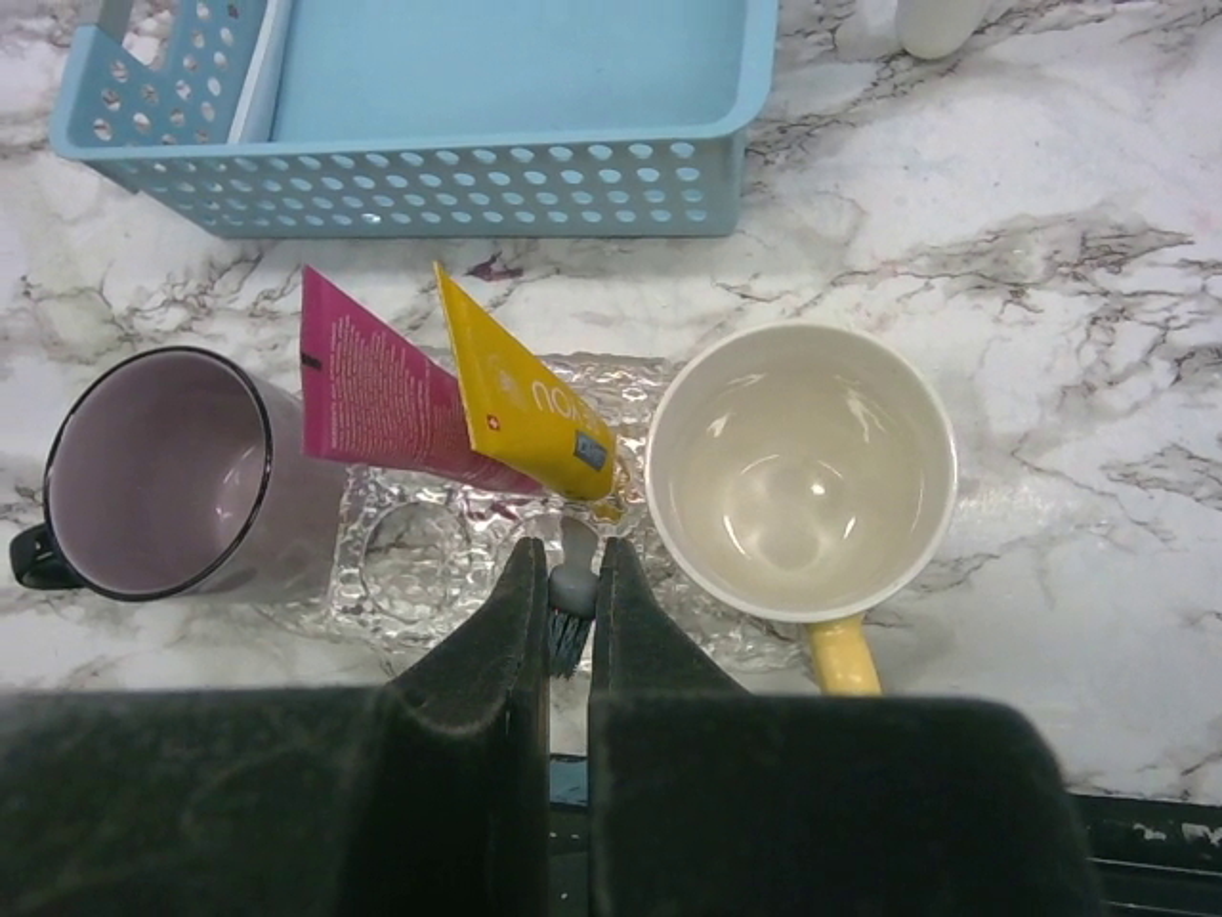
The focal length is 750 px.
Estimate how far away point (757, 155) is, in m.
0.33
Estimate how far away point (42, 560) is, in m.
0.27
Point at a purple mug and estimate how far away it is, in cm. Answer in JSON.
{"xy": [180, 486], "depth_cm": 30.9}
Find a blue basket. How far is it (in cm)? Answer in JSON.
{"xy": [434, 115], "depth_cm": 37.1}
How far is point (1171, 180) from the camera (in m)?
0.30
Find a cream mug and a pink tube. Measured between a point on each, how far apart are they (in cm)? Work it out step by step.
Cream mug: at (804, 469), depth: about 29.1 cm
Pink tube: at (384, 405), depth: about 19.5 cm
Gap in the image plane: about 13.5 cm
Depth gap = 29.1 - 19.5 = 9.6 cm
Distance = sqrt(gap in the image plane^2 + depth gap^2) = sqrt(13.5^2 + 9.6^2) = 16.6 cm
